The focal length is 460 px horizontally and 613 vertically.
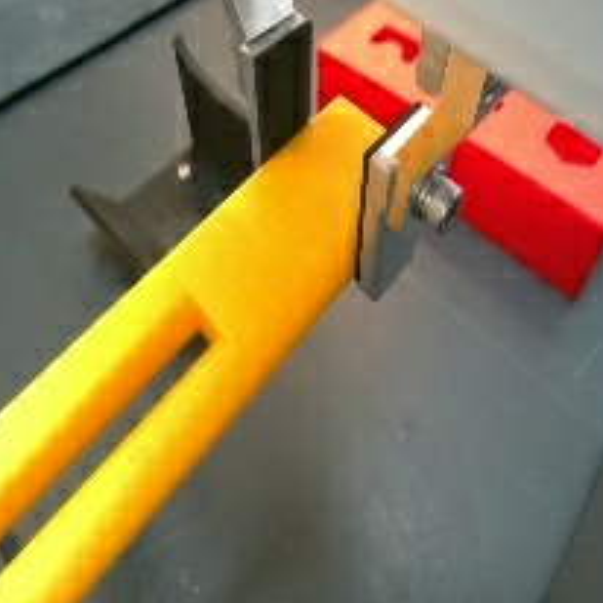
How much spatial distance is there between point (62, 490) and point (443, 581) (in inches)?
7.89

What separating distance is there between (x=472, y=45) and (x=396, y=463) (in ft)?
0.668

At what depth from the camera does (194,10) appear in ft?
1.620

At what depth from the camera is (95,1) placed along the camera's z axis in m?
0.455

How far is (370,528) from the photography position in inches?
9.11

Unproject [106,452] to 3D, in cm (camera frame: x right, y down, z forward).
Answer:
(-10.9, 6.3, 25.6)

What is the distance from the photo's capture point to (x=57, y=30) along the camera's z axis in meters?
0.437

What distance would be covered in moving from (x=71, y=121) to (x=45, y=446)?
13.92 inches

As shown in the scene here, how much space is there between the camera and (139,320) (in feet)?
0.420

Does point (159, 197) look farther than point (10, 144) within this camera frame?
No

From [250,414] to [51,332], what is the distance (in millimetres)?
140

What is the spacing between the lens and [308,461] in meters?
0.249

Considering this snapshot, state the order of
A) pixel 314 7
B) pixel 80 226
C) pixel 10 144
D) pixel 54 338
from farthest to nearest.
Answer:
1. pixel 314 7
2. pixel 10 144
3. pixel 80 226
4. pixel 54 338

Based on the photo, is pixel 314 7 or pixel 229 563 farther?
pixel 314 7

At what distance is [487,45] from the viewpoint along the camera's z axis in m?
0.068

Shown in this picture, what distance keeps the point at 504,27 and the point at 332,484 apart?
206mm

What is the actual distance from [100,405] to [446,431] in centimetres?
19.3

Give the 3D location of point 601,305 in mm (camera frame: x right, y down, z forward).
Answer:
(195, 2, 292)

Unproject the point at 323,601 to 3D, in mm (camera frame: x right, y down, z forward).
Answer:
(10, 107, 216)

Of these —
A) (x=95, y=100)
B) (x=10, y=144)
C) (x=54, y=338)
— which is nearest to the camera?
(x=54, y=338)

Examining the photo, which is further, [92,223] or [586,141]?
[92,223]

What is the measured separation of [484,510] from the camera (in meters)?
0.233

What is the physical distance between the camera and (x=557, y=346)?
0.913 ft
